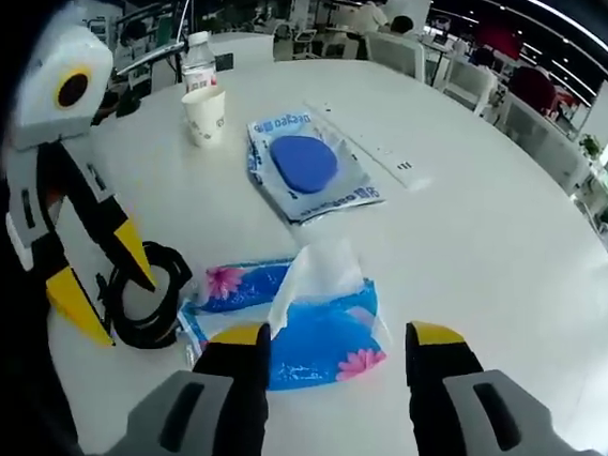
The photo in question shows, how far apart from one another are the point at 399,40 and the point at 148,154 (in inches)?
38.87

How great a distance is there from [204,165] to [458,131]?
546 millimetres

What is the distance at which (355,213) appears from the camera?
24.7 cm

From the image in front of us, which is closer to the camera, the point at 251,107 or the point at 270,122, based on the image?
the point at 270,122

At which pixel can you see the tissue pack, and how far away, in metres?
(314, 338), 0.143 metres

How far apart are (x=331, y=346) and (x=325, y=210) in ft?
0.416

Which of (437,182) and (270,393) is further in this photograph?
(437,182)

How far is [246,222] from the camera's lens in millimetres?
236

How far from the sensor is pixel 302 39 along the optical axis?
328.9 cm

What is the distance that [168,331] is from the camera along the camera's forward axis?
0.161 metres

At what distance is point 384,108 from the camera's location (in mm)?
442

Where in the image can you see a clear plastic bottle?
(196, 60)

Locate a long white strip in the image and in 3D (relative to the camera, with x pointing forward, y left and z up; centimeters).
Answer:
(378,151), at (32.4, -11.3, 11.9)

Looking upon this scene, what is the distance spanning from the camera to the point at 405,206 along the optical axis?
0.842 feet

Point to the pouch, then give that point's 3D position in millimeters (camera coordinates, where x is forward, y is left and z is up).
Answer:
[308,167], at (269, -5, 73)

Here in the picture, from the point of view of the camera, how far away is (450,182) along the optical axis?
0.292m

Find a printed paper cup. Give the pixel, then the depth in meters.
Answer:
[204, 114], 0.272 meters

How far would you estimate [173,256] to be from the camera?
0.197 metres

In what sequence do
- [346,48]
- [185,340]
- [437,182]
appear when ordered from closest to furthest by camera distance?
[185,340] → [437,182] → [346,48]

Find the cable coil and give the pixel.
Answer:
[148,295]

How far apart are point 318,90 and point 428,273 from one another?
49.1 cm

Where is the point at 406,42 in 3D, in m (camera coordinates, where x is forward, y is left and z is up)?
(0.621, -0.383, 0.762)

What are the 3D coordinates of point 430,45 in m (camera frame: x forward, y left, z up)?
(2.075, -1.700, 2.650)
